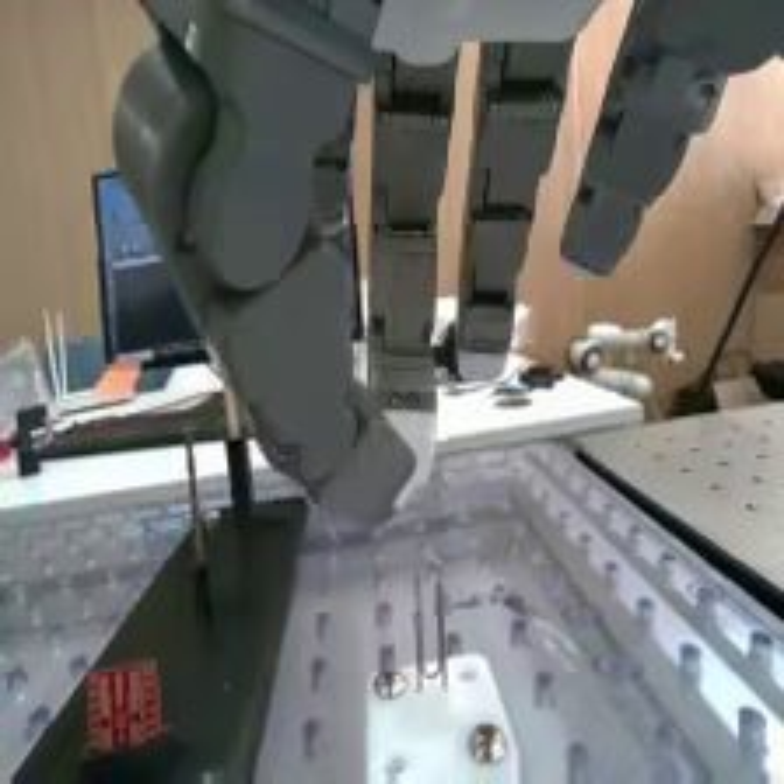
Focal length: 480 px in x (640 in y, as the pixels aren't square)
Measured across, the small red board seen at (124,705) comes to 2cm.
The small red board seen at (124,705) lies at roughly 13cm from the camera.
